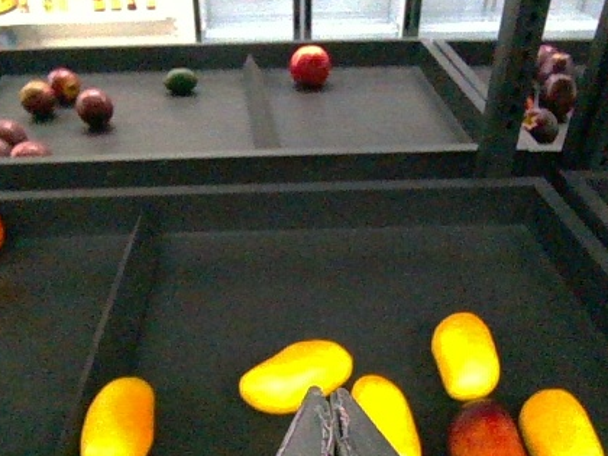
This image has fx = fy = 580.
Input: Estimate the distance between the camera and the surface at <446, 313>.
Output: ~73.5 cm
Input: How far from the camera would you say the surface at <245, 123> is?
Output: ~128.3 cm
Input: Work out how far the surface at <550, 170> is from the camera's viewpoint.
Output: ~96.2 cm
